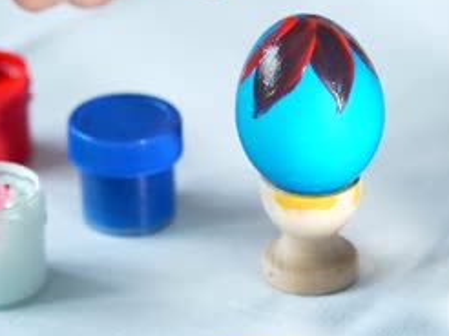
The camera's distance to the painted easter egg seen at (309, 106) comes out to 688 millimeters.
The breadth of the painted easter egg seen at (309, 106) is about 44 millimeters.
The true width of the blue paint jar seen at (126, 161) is 34 millimeters.
